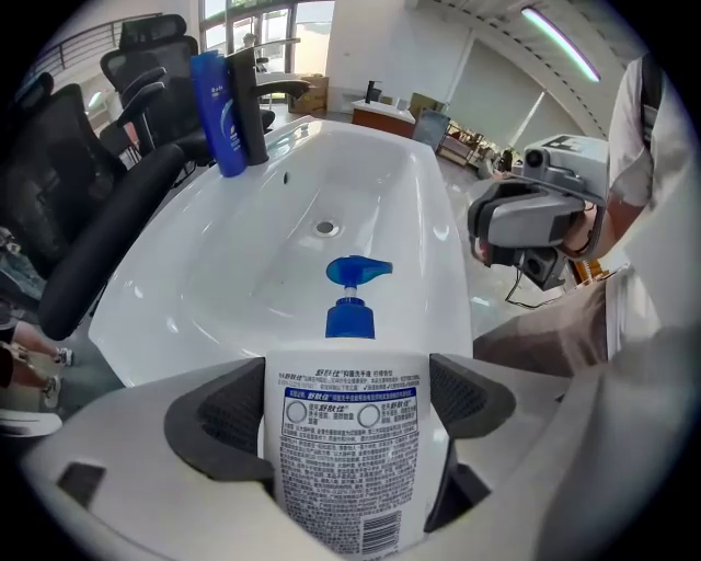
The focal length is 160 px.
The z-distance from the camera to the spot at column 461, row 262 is 17.4cm.
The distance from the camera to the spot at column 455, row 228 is 20.4cm.
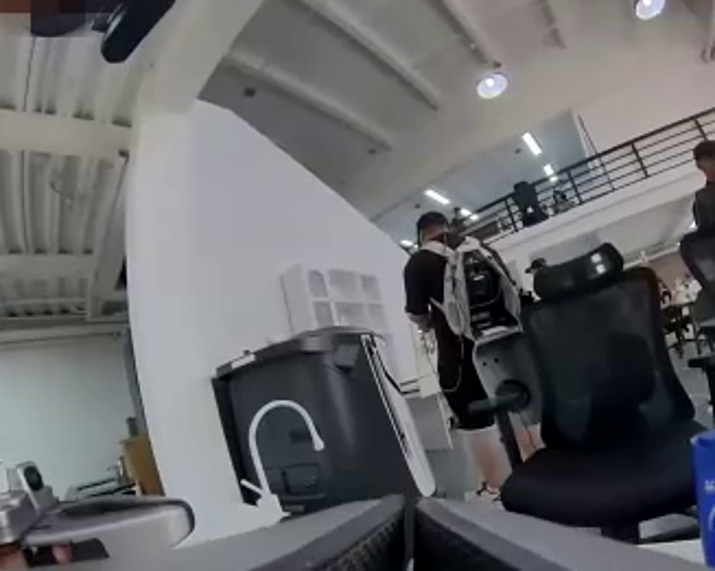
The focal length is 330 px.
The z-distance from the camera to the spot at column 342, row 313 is 288.3cm.
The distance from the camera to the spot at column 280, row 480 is 109.5cm.
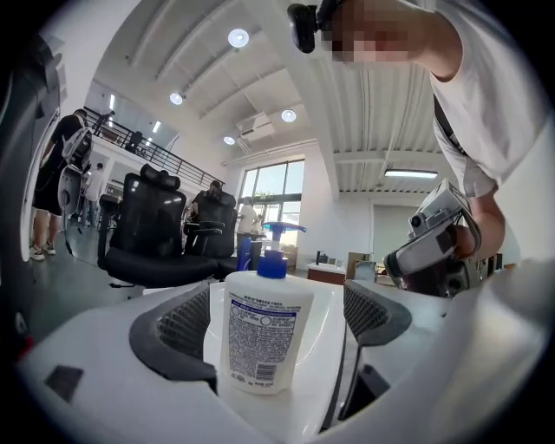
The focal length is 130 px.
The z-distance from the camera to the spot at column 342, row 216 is 394.6cm.
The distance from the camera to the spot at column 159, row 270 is 37.2cm.
